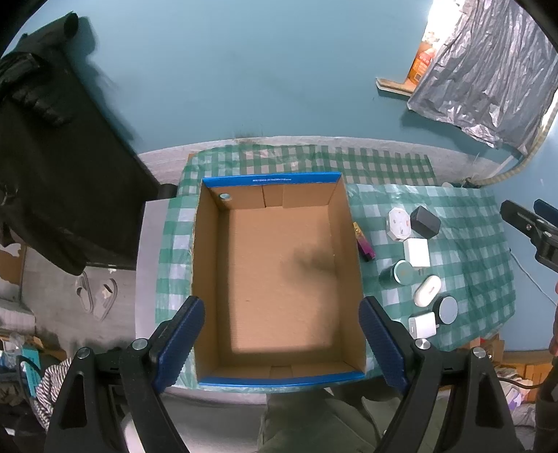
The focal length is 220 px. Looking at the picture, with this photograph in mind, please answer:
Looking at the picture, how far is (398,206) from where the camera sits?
0.443 metres

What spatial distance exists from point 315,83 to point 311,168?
34.2cm

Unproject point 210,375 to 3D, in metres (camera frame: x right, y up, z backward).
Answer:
(-0.102, -0.219, -0.265)

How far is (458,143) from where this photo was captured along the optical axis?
809 millimetres

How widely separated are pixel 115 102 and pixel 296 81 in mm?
671

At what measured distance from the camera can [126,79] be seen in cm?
50.1

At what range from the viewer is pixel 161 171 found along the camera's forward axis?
1020mm

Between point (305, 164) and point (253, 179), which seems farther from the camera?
point (305, 164)

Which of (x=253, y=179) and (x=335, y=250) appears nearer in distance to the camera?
(x=253, y=179)

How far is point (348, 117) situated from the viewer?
77.2 centimetres

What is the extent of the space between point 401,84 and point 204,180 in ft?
2.415

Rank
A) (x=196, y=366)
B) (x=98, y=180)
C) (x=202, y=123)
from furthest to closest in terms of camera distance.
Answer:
(x=202, y=123)
(x=98, y=180)
(x=196, y=366)

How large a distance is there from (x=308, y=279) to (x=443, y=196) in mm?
415

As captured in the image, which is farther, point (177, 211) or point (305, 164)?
point (305, 164)

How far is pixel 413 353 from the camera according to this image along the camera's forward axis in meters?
0.064

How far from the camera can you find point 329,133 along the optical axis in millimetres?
862

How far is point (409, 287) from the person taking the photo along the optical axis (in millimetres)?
378

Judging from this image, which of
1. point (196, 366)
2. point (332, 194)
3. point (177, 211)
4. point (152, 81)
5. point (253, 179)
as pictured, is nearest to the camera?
point (196, 366)

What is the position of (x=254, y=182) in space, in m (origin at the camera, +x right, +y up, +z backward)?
(-0.039, 0.070, -0.351)

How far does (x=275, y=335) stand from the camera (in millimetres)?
350

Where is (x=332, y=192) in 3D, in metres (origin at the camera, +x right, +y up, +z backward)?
(0.097, 0.062, -0.390)

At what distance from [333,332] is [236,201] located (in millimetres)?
297

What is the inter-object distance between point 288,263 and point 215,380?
237mm
